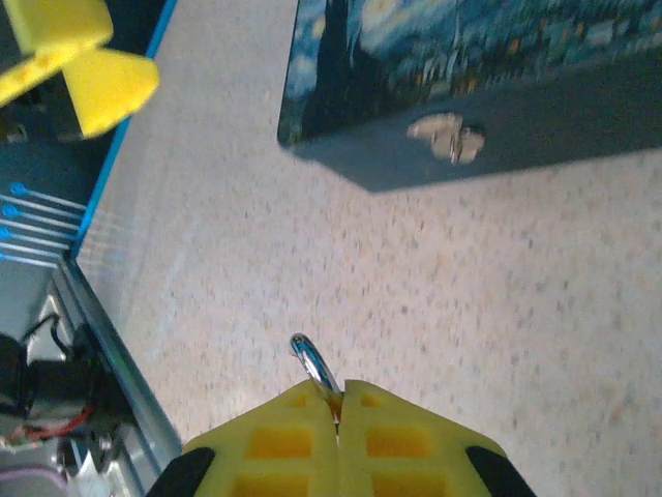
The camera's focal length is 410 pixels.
Taking 40 millimetres as the threshold, is the key seen at [311, 363] beyond it from the camera? Return a boolean. -> true
depth of the small silvery clasp seen at [446, 137]
I need it in millimetres. -> 170
Give me the range from the camera to the spot at [558, 87]. I need it in millimetres. -> 130
Need the farther of the spot at [606, 298] and the spot at [32, 446] from the camera. -> spot at [32, 446]
Please report the distance between the lens and the spot at [130, 69]. I need it in millimetres. -> 257
Range to the spot at [550, 201]? I need it in millimetres. -> 187
Quick check: how far is the spot at [541, 269] from the key seen at [311, 363]? I need it in millimetres. -> 140
I'd like the distance from the camera to the spot at [389, 162]. I need it in millimetres. -> 205
